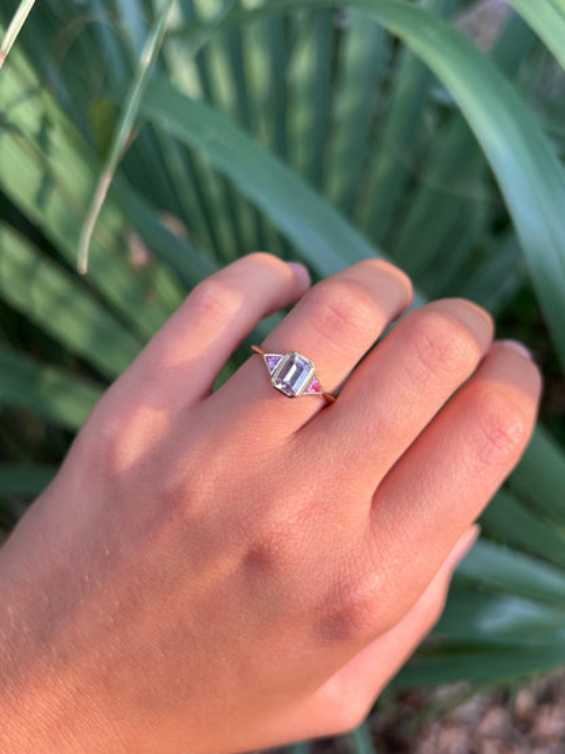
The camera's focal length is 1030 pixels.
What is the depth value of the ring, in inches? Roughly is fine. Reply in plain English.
8 inches.
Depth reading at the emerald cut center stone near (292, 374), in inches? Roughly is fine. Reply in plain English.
Somewhere near 8 inches.
